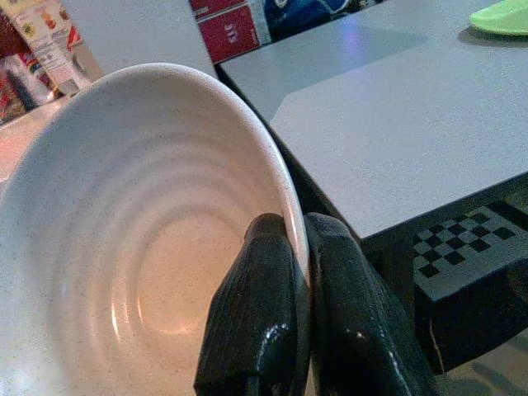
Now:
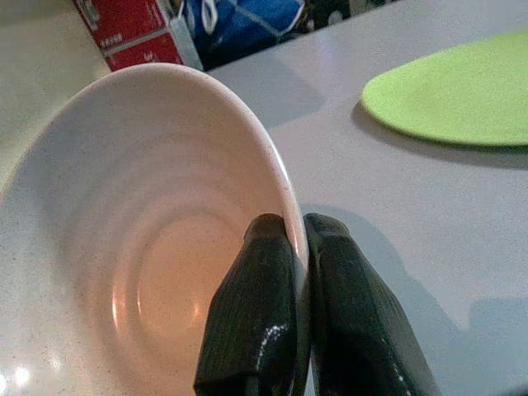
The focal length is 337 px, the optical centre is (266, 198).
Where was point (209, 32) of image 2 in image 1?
[281, 6]
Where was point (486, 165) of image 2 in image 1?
out of view
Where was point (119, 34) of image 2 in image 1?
[205, 5]
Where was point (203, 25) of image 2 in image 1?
[274, 1]
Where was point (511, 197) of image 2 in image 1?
out of view
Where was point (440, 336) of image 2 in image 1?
out of view
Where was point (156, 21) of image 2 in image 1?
out of view
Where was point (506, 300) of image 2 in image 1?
out of view
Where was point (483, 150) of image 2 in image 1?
out of view
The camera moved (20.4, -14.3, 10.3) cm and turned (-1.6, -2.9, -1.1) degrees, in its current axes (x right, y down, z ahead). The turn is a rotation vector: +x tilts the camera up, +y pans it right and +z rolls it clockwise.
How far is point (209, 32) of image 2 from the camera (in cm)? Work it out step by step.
Same point in image 1: (281, 6)
Lens distortion: small
With the camera's turn undone = (281, 6) rotated by (1.6, 2.9, 1.1) degrees = (302, -7)
Shift in x = 302 - 209 = 93 px
Pixels from centre = 302 - 266 = 36 px
Depth = (focal length × move right - pixels from centre × move ahead) / shift = (337 × 20.4 - 36 × 10.3) / 93 = (6874.8 - 370.8) / 93 = 6504 / 93 = 69.9 cm
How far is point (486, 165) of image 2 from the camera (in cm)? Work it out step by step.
Same point in image 1: out of view, so can't triangulate
Depth ≈ 24.0 cm
